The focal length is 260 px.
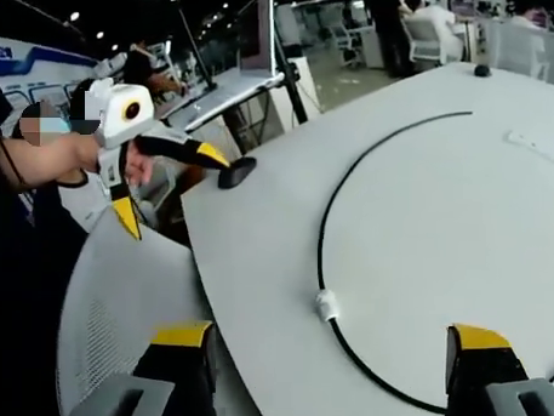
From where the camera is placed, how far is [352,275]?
274mm

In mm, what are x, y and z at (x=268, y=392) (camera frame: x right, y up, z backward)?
(-17, -180, -207)

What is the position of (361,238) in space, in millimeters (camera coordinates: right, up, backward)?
(106, -39, -309)

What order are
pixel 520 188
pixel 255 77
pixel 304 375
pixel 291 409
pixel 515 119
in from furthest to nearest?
1. pixel 255 77
2. pixel 515 119
3. pixel 520 188
4. pixel 304 375
5. pixel 291 409

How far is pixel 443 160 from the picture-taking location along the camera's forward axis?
357 mm

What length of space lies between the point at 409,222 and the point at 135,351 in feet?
1.198

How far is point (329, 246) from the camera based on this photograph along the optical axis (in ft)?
1.048

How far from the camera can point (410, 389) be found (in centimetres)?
15.8

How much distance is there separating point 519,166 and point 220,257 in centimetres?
50.8

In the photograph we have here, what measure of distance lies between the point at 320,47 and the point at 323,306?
5.358 meters

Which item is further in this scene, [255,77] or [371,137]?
[255,77]

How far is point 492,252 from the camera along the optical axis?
8.29 inches

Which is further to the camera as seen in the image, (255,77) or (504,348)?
(255,77)

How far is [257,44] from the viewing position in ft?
1.937

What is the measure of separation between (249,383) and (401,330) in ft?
0.536

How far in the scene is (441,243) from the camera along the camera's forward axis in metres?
0.254

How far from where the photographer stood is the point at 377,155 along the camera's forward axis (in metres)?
0.432

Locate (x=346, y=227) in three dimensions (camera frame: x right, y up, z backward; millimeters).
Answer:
(92, -26, -333)

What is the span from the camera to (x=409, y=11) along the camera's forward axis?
1.788m

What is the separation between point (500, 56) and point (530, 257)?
1.070 metres

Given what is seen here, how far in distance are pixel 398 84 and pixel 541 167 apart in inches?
22.35

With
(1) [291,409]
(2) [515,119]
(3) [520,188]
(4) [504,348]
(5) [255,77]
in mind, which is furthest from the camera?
(5) [255,77]

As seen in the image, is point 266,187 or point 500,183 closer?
point 500,183
